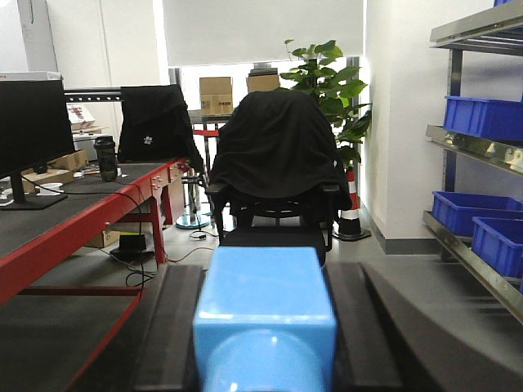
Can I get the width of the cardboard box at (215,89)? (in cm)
21.5 centimetres
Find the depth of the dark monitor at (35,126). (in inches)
59.2 inches
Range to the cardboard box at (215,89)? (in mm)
2816 millimetres
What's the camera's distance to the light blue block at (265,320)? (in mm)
80 millimetres
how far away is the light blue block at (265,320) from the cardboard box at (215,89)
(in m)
2.836 metres
